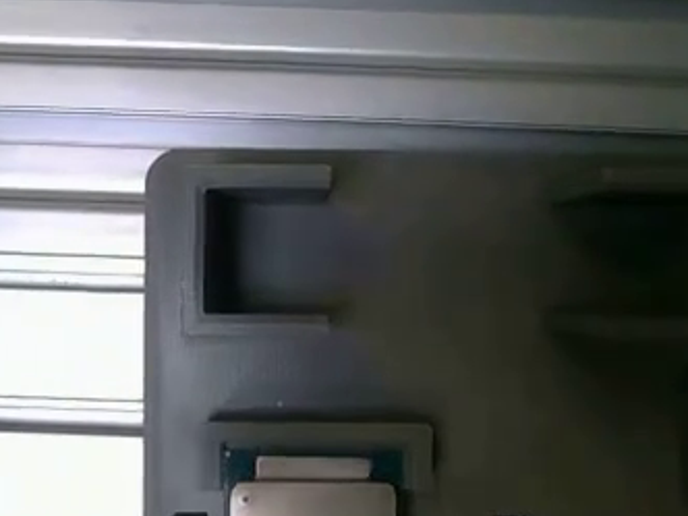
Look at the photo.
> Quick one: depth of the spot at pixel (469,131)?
Approximately 0.230 m
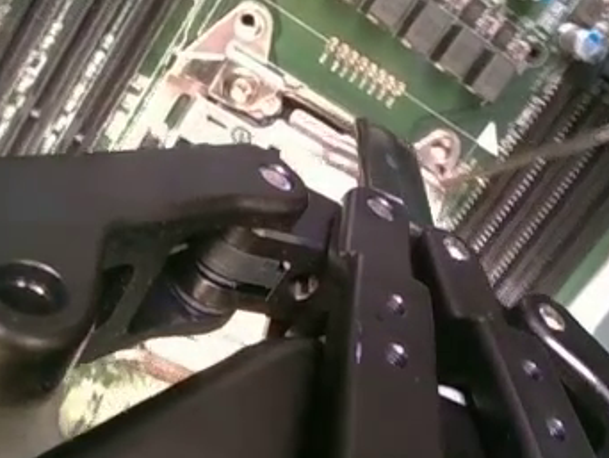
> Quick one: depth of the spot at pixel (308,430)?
Approximately 0.077 m
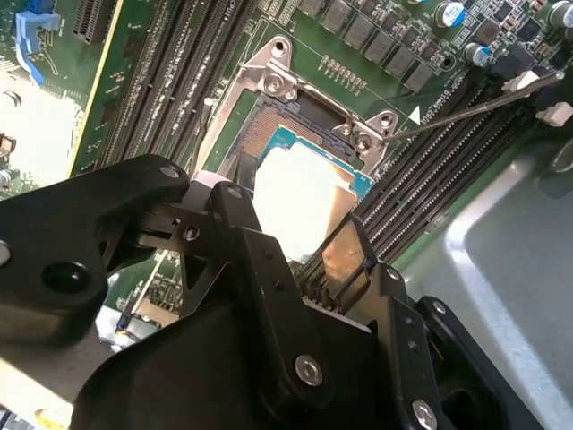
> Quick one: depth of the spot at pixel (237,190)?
Approximately 0.115 m
